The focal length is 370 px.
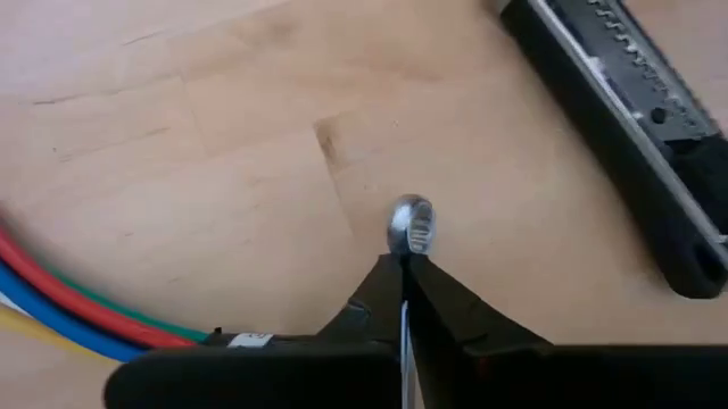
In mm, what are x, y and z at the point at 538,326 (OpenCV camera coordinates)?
(56, 39, 119)

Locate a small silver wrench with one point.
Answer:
(410,225)

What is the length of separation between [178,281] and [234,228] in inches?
0.91

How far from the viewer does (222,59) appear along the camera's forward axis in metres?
0.119

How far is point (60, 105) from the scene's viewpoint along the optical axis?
11.4 centimetres

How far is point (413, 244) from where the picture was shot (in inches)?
4.50

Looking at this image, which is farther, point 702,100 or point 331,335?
point 702,100

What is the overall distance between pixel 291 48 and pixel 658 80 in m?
0.116

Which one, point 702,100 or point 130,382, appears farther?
point 702,100

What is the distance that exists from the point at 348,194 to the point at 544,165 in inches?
2.64

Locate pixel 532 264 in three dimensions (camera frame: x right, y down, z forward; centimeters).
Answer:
(5.5, 1.9, 12.1)

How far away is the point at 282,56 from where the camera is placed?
12.1cm

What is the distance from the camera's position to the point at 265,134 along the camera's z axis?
118mm

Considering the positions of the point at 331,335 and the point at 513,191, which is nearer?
the point at 331,335

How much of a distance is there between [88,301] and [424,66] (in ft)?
0.405

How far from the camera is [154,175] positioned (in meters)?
0.114

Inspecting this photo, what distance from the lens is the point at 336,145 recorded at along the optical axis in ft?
0.393

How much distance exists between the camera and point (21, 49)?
11.5 cm
